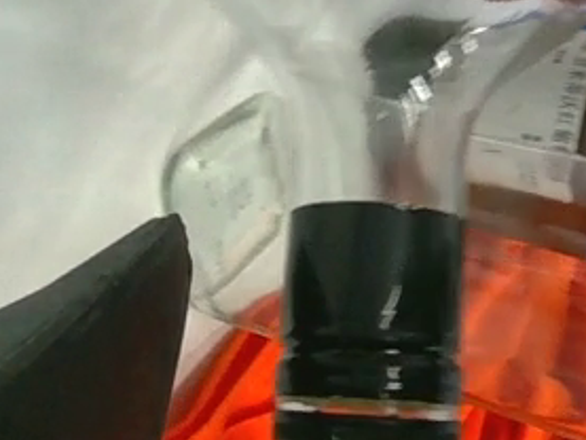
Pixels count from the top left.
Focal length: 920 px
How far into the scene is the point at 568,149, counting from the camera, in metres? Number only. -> 0.276
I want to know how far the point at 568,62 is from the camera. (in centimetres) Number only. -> 28.3
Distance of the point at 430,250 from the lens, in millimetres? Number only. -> 128
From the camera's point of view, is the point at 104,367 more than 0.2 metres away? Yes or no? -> No.
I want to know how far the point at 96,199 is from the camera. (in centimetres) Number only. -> 22.6
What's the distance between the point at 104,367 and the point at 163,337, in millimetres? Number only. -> 25
